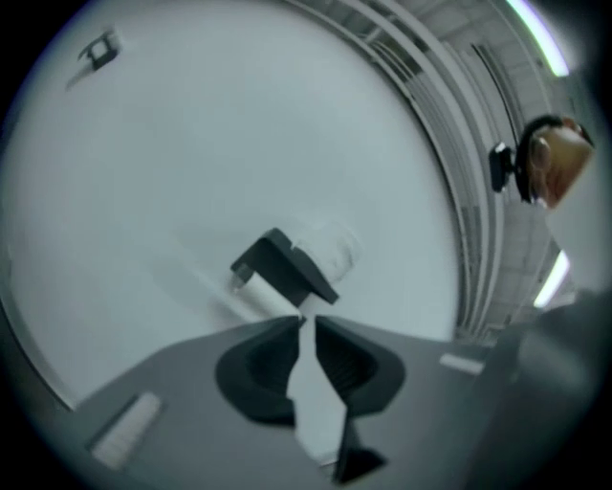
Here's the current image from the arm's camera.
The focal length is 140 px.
Comparing pixel (x=229, y=247) and pixel (x=437, y=201), the more distant object is pixel (x=437, y=201).
In this photo, of pixel (x=239, y=260) and pixel (x=419, y=315), the one closer to the camera is pixel (x=239, y=260).
In this image, the depth of pixel (x=229, y=191) is roughly 244 millimeters.
In camera coordinates, pixel (x=185, y=170) has a depth of 205 millimeters.
